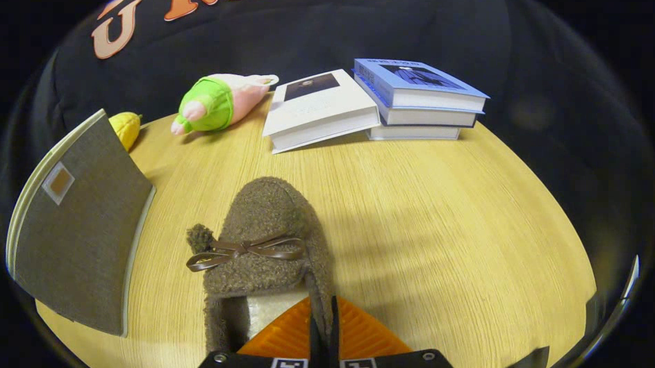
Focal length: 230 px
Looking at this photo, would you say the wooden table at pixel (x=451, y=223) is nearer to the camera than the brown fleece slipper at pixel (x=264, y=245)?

No

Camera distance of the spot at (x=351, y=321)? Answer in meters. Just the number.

0.099

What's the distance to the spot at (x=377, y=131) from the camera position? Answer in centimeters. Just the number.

32.4

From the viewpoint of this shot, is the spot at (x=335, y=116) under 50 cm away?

Yes

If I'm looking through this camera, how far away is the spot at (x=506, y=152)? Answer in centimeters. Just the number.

30.9

